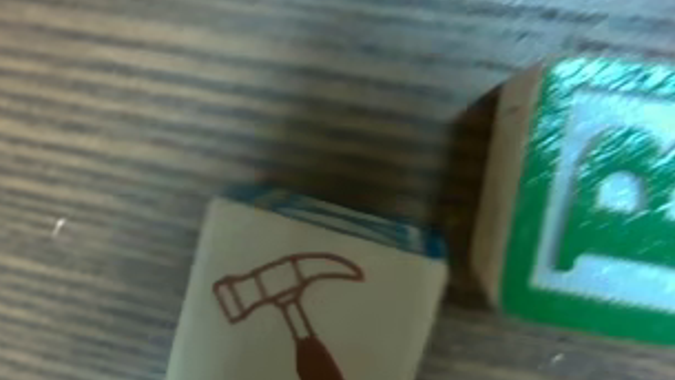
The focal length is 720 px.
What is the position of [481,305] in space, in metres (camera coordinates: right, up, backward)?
(0.022, -0.018, -0.114)

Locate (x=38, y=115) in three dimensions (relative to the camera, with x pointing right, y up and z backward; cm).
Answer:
(-5.1, 1.3, -11.7)

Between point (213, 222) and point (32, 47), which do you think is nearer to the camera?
point (213, 222)

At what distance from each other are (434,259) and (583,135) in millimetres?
21

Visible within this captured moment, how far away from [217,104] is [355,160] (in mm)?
24

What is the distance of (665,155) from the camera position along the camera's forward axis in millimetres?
81

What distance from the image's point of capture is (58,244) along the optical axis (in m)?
0.118

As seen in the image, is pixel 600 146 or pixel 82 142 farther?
pixel 82 142

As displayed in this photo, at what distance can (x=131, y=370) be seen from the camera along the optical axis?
0.119 meters

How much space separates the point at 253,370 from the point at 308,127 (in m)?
0.043

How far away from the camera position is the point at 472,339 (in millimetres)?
114

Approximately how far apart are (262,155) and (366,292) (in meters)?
0.039

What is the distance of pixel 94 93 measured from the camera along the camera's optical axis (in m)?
0.116

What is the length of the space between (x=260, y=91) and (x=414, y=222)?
0.032m

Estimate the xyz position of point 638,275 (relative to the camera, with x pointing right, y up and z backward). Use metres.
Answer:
(0.032, -0.009, -0.082)

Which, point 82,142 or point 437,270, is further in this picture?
point 82,142

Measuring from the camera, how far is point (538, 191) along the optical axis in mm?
82

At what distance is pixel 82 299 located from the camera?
0.119 meters

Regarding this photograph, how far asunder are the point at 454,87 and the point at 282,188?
0.100 ft

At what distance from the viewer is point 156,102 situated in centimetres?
11.5

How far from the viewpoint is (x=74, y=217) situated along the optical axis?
11.8cm
